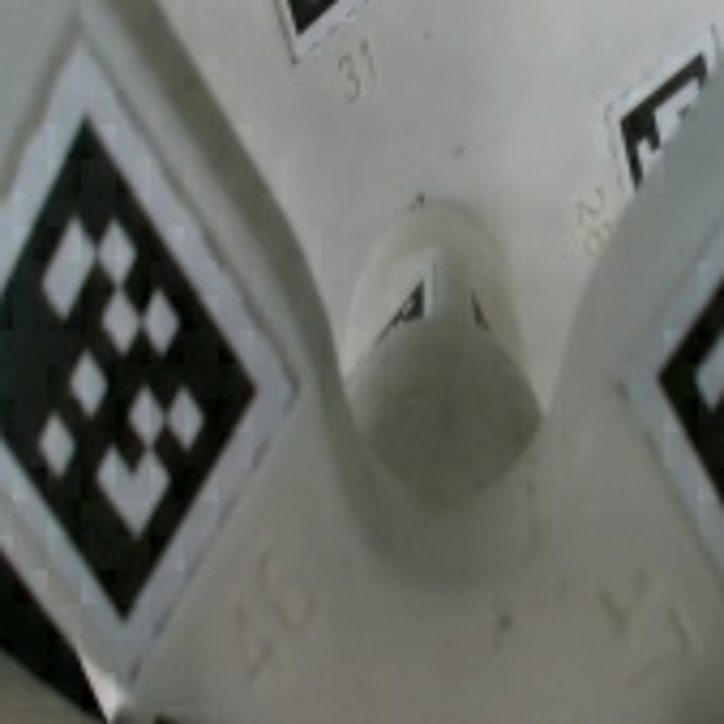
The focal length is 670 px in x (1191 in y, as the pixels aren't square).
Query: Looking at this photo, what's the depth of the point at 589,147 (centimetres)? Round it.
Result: 14 cm or so.
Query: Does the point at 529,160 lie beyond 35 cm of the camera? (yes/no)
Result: No.
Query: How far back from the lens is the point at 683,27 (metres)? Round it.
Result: The point at 683,27 sits about 0.13 m away.
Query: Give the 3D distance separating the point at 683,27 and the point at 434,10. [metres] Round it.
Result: It's about 0.05 m.
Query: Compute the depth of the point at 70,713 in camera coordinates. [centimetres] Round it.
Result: Its depth is about 20 cm.
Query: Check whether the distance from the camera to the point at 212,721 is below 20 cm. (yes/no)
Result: Yes.
